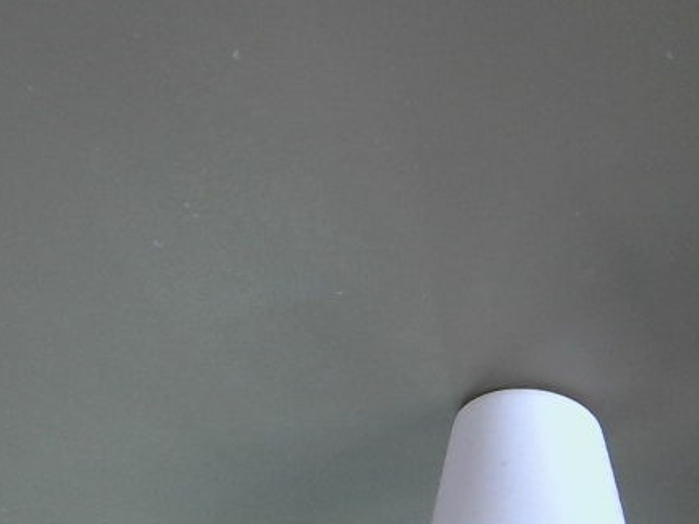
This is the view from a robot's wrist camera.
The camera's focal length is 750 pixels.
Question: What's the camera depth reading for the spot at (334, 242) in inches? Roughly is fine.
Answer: Maybe 10 in.

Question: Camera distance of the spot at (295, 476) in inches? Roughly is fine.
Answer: It's roughly 15 in from the lens.

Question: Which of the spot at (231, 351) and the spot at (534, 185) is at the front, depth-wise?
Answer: The spot at (534, 185), I think.

